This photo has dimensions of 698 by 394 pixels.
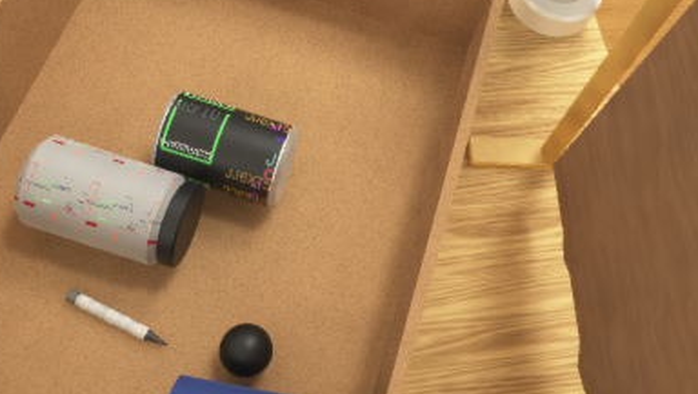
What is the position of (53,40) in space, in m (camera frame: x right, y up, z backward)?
(-0.279, 0.148, -0.757)

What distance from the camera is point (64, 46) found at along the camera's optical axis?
30.08 inches

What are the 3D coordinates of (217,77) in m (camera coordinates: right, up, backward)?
(-0.127, 0.116, -0.769)

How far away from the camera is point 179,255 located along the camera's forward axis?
0.661 metres

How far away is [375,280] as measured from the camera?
705mm

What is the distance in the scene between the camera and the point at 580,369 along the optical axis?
2.045 feet

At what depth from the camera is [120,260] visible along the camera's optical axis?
0.688 meters

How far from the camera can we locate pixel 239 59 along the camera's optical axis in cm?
78.0

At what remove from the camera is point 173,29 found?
78.5 centimetres

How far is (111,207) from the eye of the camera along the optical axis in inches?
24.69

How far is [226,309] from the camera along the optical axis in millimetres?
681

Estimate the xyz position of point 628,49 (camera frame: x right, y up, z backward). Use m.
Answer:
(0.209, 0.111, -0.591)
